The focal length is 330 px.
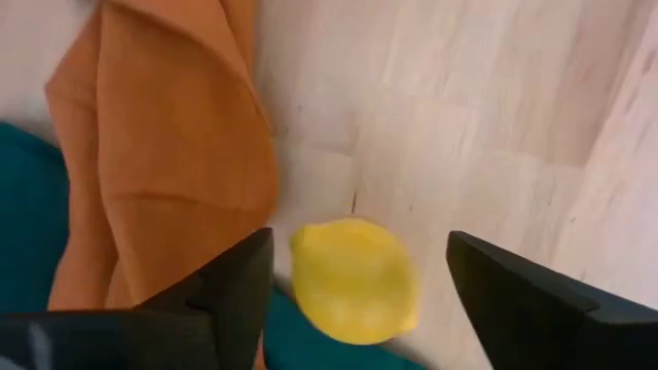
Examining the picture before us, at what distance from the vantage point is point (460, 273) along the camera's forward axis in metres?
0.100

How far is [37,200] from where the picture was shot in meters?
0.140

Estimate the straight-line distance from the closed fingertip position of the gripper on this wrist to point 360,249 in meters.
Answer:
0.003

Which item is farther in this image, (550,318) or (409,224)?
(409,224)

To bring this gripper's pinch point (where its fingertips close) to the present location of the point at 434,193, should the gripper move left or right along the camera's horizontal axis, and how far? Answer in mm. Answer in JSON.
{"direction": "right", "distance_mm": 36}

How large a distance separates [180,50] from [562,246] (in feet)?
0.563

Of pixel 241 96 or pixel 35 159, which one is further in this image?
pixel 35 159

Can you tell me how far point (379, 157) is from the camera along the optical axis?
0.473 feet

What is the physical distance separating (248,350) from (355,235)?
49 mm

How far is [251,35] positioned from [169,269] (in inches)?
3.70

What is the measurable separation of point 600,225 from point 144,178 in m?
0.182

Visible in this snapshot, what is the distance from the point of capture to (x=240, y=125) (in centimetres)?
12.2

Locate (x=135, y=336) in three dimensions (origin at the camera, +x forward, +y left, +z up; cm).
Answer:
(3.8, 2.2, -1.7)

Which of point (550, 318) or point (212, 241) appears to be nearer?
point (550, 318)

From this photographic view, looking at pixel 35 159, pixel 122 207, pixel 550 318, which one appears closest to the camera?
pixel 550 318

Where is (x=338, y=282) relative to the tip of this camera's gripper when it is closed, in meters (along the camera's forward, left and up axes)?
(0.000, 0.006, -0.012)

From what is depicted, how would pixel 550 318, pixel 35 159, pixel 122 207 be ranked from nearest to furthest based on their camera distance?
pixel 550 318
pixel 122 207
pixel 35 159

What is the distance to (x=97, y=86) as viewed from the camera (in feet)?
0.419

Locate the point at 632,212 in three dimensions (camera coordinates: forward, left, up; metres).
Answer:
(0.136, -0.126, -0.010)

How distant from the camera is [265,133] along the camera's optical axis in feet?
0.405

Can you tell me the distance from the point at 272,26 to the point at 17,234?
0.453 ft

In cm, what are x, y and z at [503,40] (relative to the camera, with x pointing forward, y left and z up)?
(13.6, -7.3, 6.0)

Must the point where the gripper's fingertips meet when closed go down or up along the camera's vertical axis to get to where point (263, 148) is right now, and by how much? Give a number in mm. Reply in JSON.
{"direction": "up", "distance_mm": 33}

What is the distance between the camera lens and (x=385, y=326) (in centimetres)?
11.6

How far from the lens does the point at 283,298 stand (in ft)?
0.477

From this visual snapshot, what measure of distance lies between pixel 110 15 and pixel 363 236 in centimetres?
12.8

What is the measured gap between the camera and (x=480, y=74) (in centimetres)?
13.8
